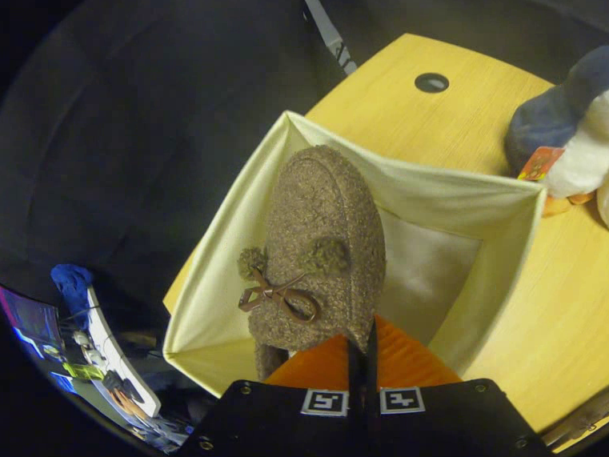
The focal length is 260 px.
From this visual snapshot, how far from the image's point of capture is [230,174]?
790 mm

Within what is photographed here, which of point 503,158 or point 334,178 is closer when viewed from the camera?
point 334,178

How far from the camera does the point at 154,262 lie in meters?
0.818

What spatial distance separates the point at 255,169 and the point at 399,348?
0.562 feet

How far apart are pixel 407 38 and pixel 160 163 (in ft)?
2.259

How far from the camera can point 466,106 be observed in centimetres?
29.5

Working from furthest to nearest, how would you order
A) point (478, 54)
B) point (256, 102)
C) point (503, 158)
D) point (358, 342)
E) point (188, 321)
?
point (256, 102), point (478, 54), point (503, 158), point (188, 321), point (358, 342)

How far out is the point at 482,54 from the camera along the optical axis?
0.981 feet

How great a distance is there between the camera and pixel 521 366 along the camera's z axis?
0.187 meters

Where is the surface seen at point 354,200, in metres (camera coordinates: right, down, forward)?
(0.025, -0.016, 0.128)

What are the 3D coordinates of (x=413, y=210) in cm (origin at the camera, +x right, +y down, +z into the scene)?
(9.7, -1.9, 22.2)

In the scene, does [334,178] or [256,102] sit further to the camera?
[256,102]

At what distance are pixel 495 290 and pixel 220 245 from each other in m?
0.200

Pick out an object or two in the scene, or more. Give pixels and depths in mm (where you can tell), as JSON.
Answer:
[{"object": "wooden table", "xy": [562, 302], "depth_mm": 181}, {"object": "plush penguin", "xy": [594, 134]}, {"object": "brown fuzzy shoe", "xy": [323, 238], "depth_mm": 127}, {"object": "open cream fabric storage box", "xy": [459, 199], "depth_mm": 149}]

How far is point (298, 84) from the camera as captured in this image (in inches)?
26.82

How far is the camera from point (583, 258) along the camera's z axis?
0.177 meters

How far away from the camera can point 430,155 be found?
1.009 ft

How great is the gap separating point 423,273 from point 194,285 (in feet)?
0.761
